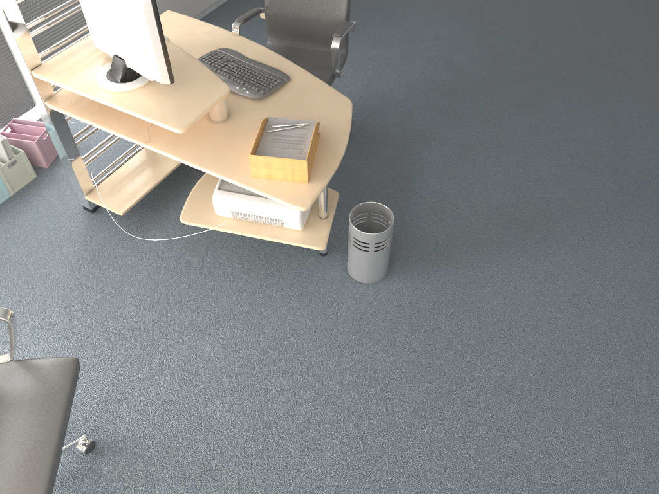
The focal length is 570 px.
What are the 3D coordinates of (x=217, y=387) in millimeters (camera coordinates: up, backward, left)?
(-609, -2472, 486)

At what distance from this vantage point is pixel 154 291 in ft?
9.22

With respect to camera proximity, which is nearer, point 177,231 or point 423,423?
point 423,423

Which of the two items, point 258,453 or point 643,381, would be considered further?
point 643,381

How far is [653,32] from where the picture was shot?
446 cm

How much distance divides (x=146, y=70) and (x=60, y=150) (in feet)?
2.71

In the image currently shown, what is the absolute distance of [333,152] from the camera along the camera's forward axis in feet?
7.79

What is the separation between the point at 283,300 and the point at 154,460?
0.91m

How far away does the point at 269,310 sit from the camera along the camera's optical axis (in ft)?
8.98

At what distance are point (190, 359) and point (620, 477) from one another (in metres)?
1.84

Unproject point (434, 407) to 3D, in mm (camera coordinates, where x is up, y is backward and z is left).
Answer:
(-680, -2416, -445)

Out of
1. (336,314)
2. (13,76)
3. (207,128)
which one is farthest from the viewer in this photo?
(13,76)

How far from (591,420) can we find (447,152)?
176cm

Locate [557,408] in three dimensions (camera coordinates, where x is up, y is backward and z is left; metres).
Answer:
(-0.68, -2.41, -0.96)

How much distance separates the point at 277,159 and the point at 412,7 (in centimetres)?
315

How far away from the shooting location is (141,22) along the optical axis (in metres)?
2.14

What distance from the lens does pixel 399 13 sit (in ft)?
15.3

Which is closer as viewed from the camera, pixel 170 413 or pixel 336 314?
pixel 170 413

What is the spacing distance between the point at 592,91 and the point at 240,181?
286cm

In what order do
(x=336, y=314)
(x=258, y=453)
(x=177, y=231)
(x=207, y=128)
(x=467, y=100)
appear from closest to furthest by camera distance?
(x=258, y=453) < (x=207, y=128) < (x=336, y=314) < (x=177, y=231) < (x=467, y=100)

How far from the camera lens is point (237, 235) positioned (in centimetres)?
305

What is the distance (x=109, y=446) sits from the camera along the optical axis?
7.56ft

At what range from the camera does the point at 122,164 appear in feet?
10.7
